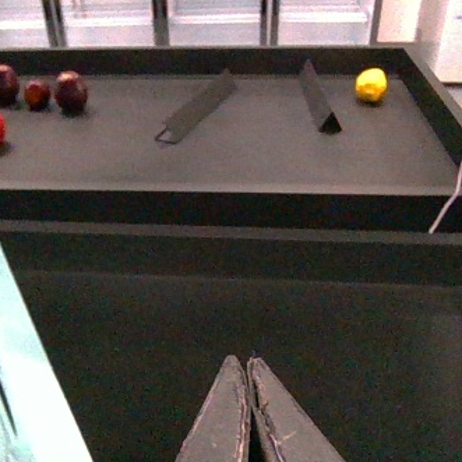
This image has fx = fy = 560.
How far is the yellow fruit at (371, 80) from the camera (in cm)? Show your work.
Physical span ≈ 8.8 cm
Edge pixels: (371, 67), (371, 105)
Span in the image = 105 − 67 = 38 px
Depth = focal length × physical span / span in the image = 560 × 8.8 / 38 = 129.7 cm
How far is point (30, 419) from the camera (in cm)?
20.2
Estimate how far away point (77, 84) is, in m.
1.261
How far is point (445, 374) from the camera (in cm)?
63.2
